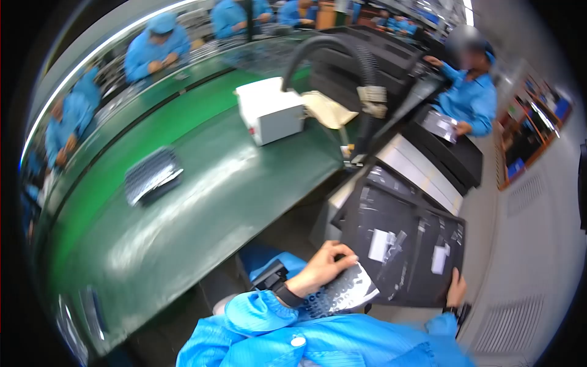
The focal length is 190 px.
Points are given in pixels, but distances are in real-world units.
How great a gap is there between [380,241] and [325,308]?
8.06 inches

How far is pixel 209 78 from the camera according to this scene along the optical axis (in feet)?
2.077

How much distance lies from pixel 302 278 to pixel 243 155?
32.8 cm

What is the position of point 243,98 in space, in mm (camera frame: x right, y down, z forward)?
(-168, -234, 441)

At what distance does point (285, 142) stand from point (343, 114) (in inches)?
8.77

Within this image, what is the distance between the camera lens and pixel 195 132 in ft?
1.505

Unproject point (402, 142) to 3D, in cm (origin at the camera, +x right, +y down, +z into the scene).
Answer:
(41.7, -19.1, 72.9)

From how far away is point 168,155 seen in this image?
0.387 meters

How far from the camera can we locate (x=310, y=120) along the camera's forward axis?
1.717 feet

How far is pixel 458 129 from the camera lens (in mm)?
619

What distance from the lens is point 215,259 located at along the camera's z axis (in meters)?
0.333

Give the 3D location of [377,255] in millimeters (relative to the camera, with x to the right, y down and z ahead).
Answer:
(166, 163, 403)

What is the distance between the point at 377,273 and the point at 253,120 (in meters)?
0.479

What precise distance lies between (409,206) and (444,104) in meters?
1.018

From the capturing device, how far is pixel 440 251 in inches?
16.55

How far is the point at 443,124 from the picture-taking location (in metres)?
0.688

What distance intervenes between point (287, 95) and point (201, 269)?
45.7 centimetres

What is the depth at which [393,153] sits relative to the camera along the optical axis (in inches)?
26.77
